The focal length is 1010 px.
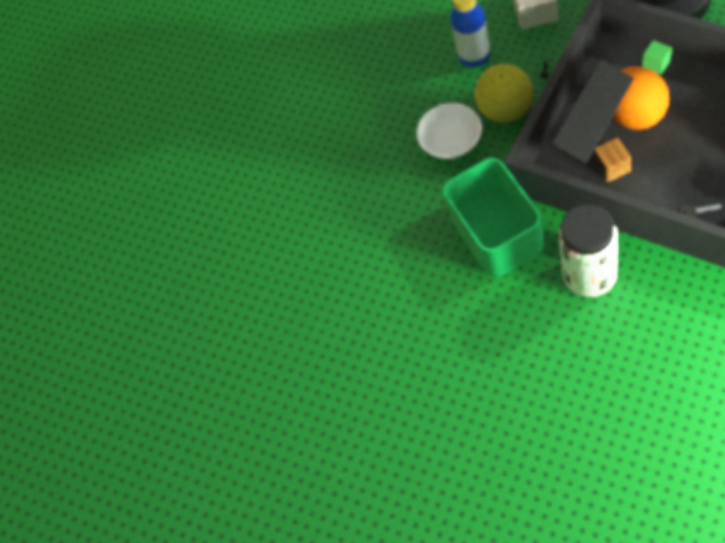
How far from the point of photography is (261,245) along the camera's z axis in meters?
1.36

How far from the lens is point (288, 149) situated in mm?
1421

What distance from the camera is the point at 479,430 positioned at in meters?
1.18

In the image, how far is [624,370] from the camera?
3.858ft

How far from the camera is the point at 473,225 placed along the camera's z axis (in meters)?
1.30

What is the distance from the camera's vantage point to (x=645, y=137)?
1.30 m

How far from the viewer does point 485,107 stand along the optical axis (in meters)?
1.32
